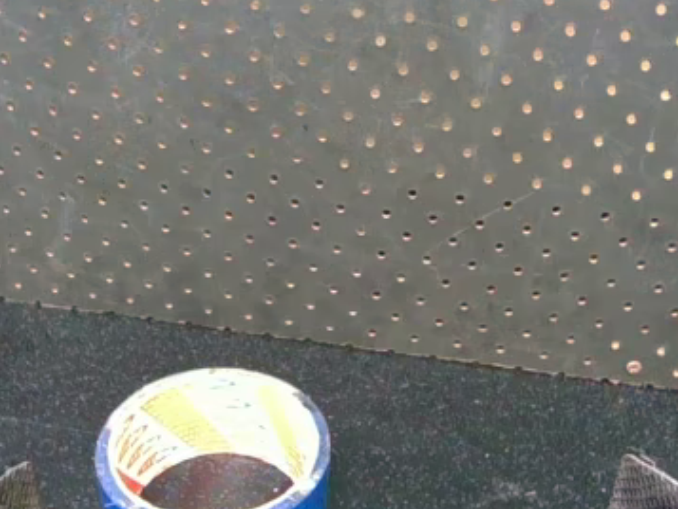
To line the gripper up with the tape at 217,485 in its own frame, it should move 5.2cm left and 14.1cm down.
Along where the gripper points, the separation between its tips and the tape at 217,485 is 12.8cm.
